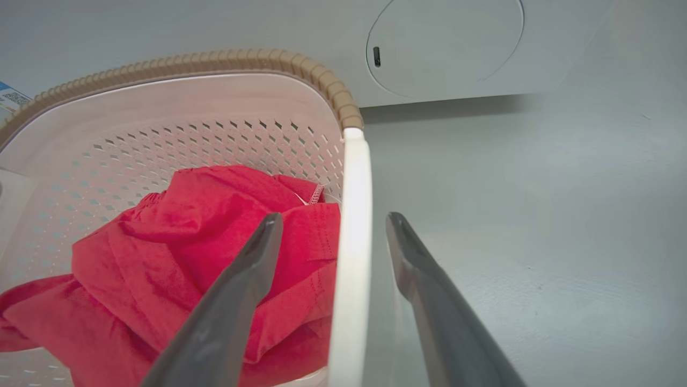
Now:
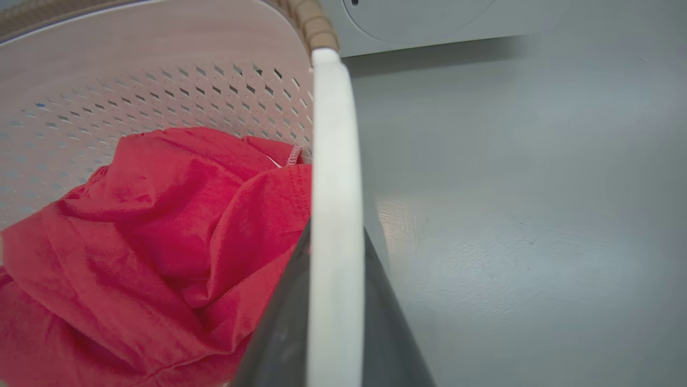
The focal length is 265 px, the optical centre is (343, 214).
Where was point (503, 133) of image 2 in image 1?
[511, 181]
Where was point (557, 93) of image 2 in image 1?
[561, 146]
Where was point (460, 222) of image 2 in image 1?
[470, 263]
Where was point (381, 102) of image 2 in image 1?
[397, 148]
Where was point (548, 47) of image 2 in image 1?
[553, 104]
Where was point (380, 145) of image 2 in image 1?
[395, 187]
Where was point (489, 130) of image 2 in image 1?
[497, 178]
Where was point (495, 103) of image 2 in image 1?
[503, 153]
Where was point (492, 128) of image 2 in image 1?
[500, 176]
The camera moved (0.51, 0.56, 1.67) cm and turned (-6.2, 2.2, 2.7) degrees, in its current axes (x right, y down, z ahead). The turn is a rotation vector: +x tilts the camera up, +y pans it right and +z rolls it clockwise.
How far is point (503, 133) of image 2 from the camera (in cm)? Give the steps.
Same point in image 1: (511, 181)
Lens distortion: small
Corrected for the turn = (511, 181) rotated by (6.2, -2.2, -2.7) degrees = (498, 145)
Parallax in y = 145 - 133 = 12 px
Pixels from centre = 145 - 214 = -69 px
Depth = (focal length * move down - pixels from centre * move ahead) / parallax = (265 * 0.56 - (-69) * 1.67) / 12 = (148.4 - (-115.23)) / 12 = 263.63 / 12 = 22.0 cm
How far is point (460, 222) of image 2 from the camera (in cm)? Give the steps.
Same point in image 1: (470, 263)
Lens distortion: small
Corrected for the turn = (470, 263) rotated by (6.2, -2.2, -2.7) degrees = (458, 228)
Parallax in y = 228 - 222 = 6 px, too small to triangulate
Estimated depth ≈ 20.4 cm
